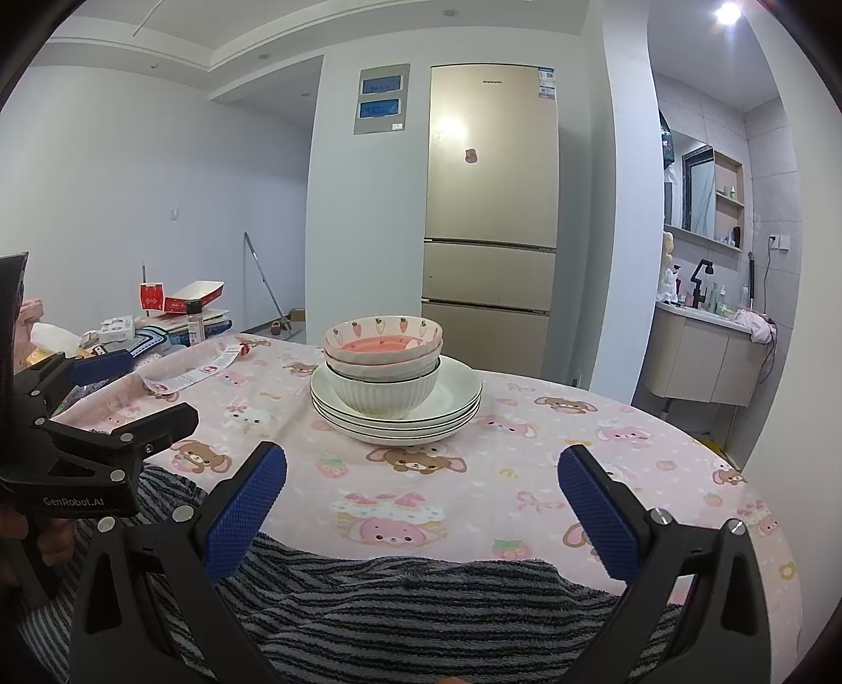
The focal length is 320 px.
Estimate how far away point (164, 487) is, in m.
0.17
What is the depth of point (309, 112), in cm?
260.9
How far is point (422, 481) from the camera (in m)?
0.28
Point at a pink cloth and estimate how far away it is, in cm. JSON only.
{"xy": [474, 495], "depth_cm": 26.3}
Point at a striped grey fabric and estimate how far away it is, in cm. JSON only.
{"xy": [381, 621], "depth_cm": 11.1}
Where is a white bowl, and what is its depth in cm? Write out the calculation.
Position in the image: (381, 400)
Endpoints: (336, 393), (433, 388)
Span in the image = sqrt((433 - 336)^2 + (393 - 388)^2) = 97 px
Physical span ≈ 9.5 cm
Distance = focal length * physical span / span in the image = 320 * 9.5 / 97 = 31.3 cm
